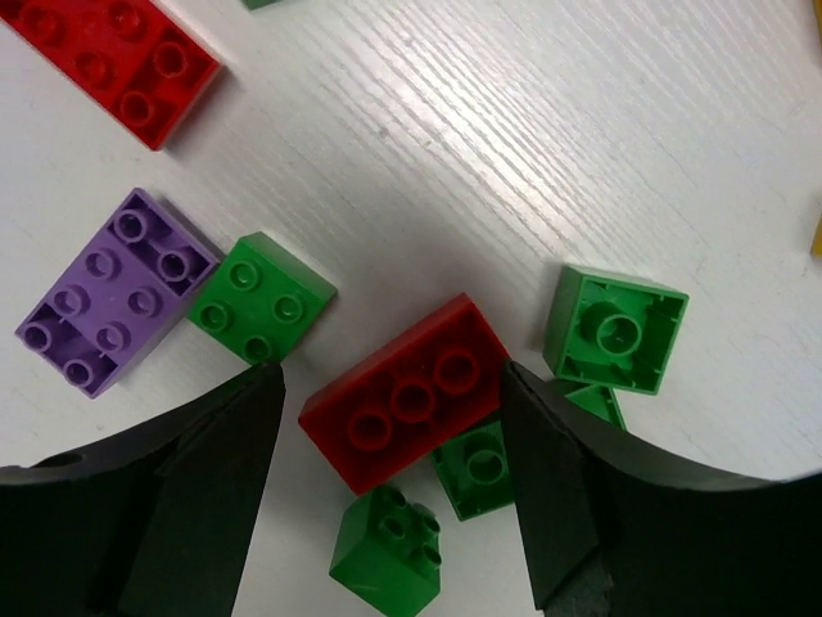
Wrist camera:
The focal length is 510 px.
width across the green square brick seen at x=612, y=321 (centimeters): 4
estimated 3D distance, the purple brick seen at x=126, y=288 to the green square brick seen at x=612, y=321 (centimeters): 15
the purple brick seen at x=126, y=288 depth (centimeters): 15
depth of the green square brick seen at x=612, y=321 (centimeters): 15
